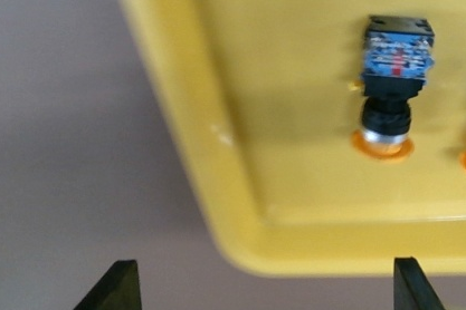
Input: Along the hand's up/down axis, how far is the tray at (x=269, y=7) from the gripper's pointing line? (Unit: cm) Number only. Positive means down.
Output: -10.8
Input: How far is the tray at (x=269, y=7) in front of your fingers, counting only the direction they point? (Unit: cm) Number only.
Output: 10.3
